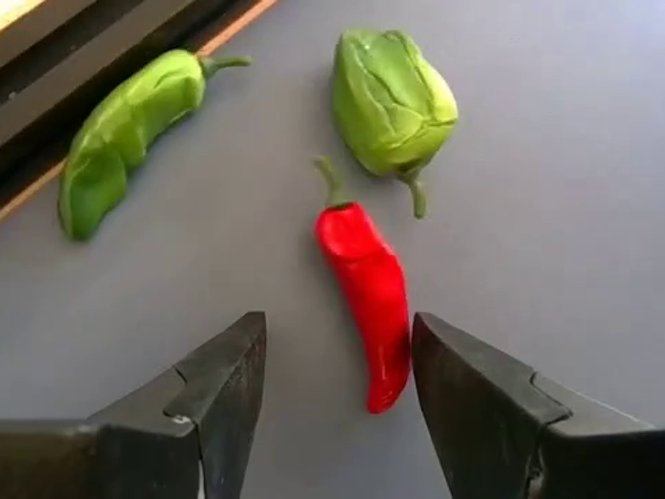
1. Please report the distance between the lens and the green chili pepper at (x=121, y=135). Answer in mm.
98
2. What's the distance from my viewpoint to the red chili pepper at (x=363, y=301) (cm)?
11.0
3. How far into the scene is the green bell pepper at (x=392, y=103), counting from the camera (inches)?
4.4
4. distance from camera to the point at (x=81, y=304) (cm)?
10.2
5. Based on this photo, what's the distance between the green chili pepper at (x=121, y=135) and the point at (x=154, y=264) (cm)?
3.1
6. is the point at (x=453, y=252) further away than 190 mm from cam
No
